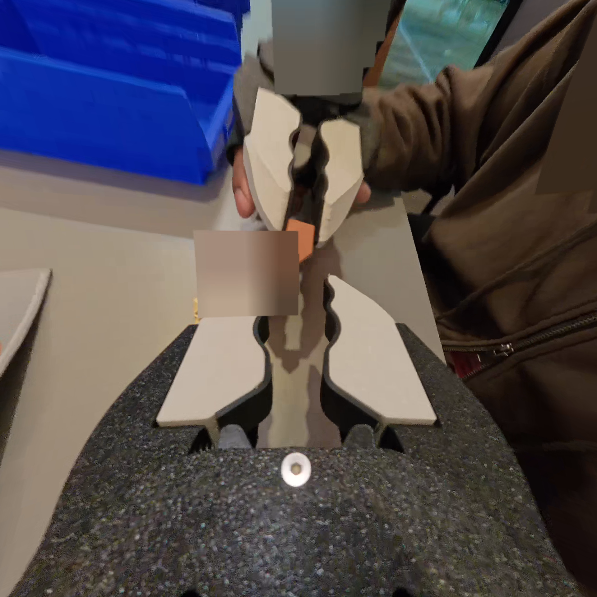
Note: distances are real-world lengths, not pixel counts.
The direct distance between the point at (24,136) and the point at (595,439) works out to 22.2 in.
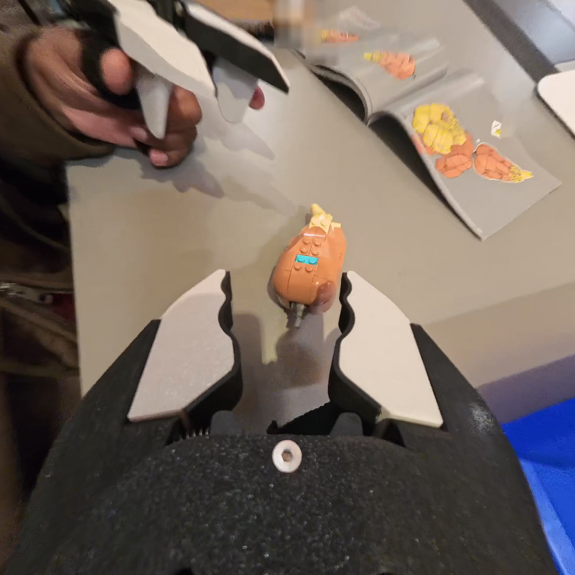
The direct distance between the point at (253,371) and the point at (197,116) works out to 8.8 in.
